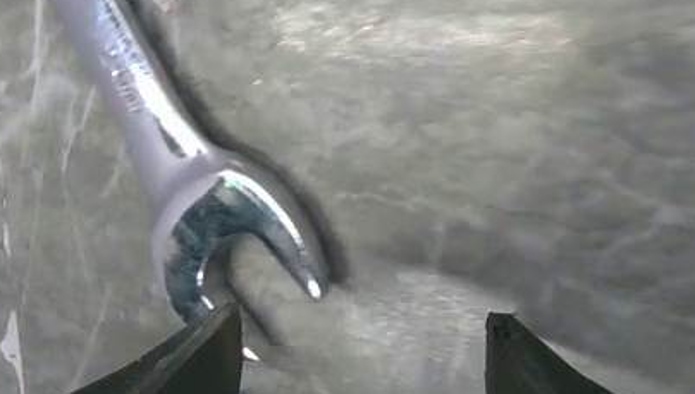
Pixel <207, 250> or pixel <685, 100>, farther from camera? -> pixel <207, 250>
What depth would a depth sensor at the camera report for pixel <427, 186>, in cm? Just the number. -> 15.7
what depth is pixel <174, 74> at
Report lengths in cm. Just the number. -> 18.3
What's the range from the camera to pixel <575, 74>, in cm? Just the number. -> 13.6
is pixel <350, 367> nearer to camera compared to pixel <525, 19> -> No.
